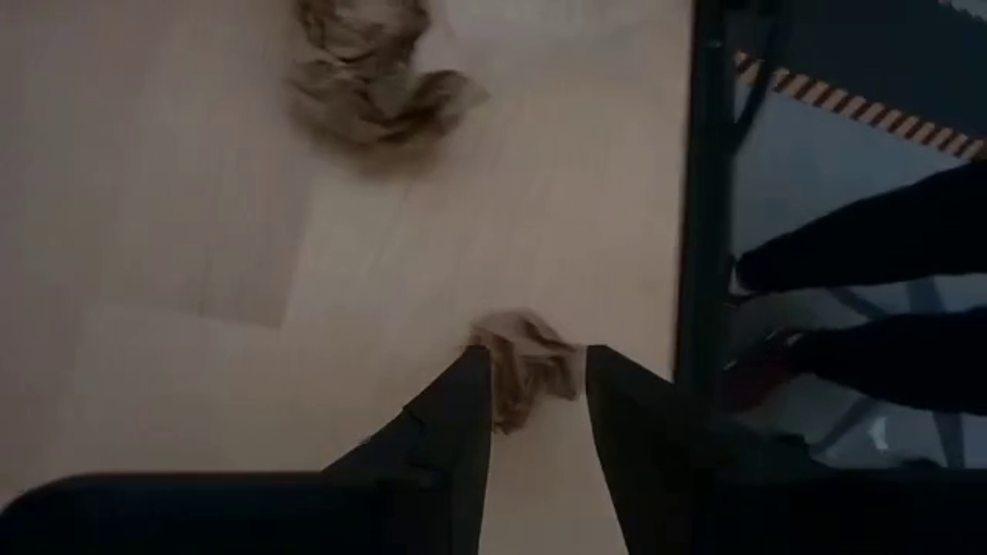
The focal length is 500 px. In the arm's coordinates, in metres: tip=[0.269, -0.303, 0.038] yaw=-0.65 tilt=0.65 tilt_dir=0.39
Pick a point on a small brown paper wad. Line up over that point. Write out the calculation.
Small brown paper wad: at (526, 358)
Going straight down, the gripper lands at: (500, 371)
Offset right in the picture: about 0.007 m
Offset up in the picture: about 0.004 m
Picture right, in the arm's axes = (cos(yaw), sin(yaw)) = (cos(-0.65), sin(-0.65)) = (0.796, -0.605)
Picture up, in the arm's axes = (-sin(yaw), cos(yaw)) = (0.605, 0.796)
Move = offset right * picture right + offset up * picture up = 0.007 * (0.796, -0.605) + 0.004 * (0.605, 0.796) = (0.008, -0.001) m
Goal = tip + move = (0.269, -0.303) + (0.008, -0.001) = (0.277, -0.304) m
Distance to move = sqrt(0.008^2 + (-0.001)^2) = 0.008 m
Lined up before the move (within 0.02 m)? 0.008 < 0.02, so yes
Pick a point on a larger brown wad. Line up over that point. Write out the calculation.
Larger brown wad: at (370, 77)
Going straight down, the gripper lands at: (500, 371)
Offset right in the picture: about -0.038 m
Offset up in the picture: about 0.075 m
Picture right, in the arm's axes = (cos(yaw), sin(yaw)) = (cos(-0.65), sin(-0.65)) = (0.796, -0.605)
Picture up, in the arm's axes = (-sin(yaw), cos(yaw)) = (0.605, 0.796)
Move = offset right * picture right + offset up * picture up = -0.038 * (0.796, -0.605) + 0.075 * (0.605, 0.796) = (0.015, 0.083) m
Goal = tip + move = (0.269, -0.303) + (0.015, 0.083) = (0.284, -0.220) m
Distance to move = sqrt(0.015^2 + 0.083^2) = 0.084 m
Lined up before the move (within 0.02 m)? 0.084 >= 0.02, so no
